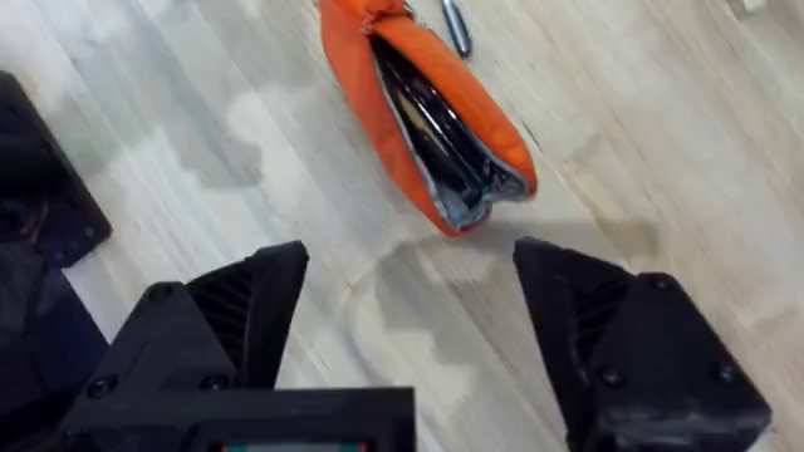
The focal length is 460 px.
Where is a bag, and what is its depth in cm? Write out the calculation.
Pixel: (454, 155)
Opposite edges: (372, 140), (465, 68)
Size in the image = sqrt((465 - 372)^2 + (140 - 68)^2) = 118 px
Actual size: about 8.9 cm
Distance = focal length * actual size / size in the image = 460 * 8.9 / 118 = 34.7 cm
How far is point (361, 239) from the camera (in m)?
0.42
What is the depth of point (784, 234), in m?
0.37
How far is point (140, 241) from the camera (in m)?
0.45
